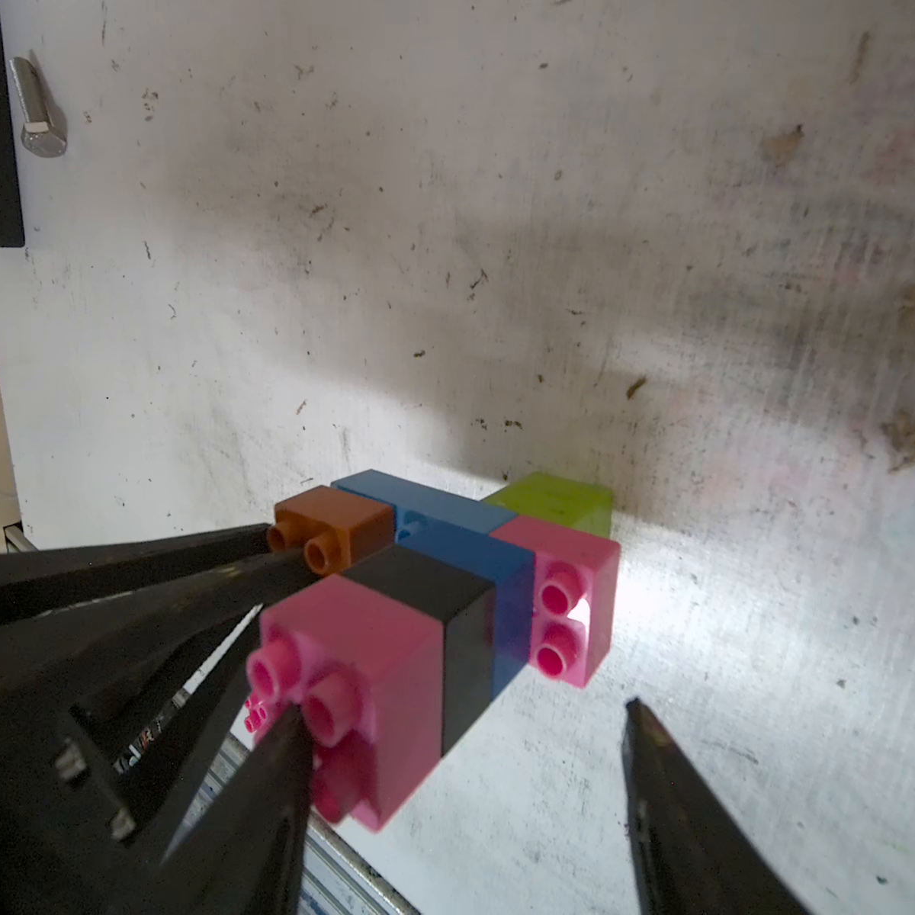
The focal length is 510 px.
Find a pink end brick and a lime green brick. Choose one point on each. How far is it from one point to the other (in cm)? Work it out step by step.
Pink end brick: at (577, 560), depth ≈ 13.3 cm
Lime green brick: at (557, 500), depth ≈ 17.1 cm
Offset in the image plane ≈ 1.1 cm
Depth offset = 17.1 − 13.3 = 3.8 cm
Distance = √(offset in the image plane² + depth offset²) = √(1.1² + 3.8²) = 4.0 cm
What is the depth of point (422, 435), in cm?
21.6
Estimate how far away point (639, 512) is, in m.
0.171
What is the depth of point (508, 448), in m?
0.194
